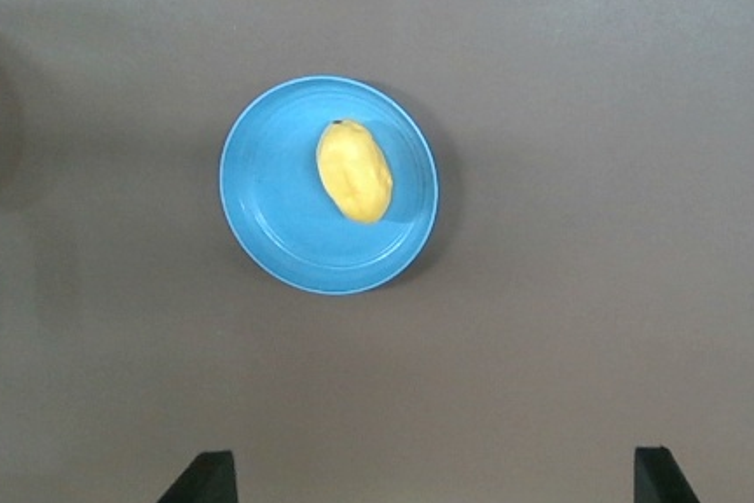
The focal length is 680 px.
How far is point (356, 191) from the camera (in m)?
0.552
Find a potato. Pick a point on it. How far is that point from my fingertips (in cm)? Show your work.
Where the fingertips would meet: pixel (436, 460), depth ≈ 16.4 cm
Potato: pixel (355, 168), depth ≈ 54.8 cm
Ahead = object depth − fingertip depth = 54.8 − 16.4 = 38.4 cm
Right of the fingertips ≈ -9.1 cm
Down from the fingertips ≈ -9.7 cm
Distance = √(ahead² + right² + down²) = √(38.4² + (-9.1)² + (-9.7)²) = 40.6 cm
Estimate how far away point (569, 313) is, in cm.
63.1
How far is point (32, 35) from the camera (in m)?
0.612
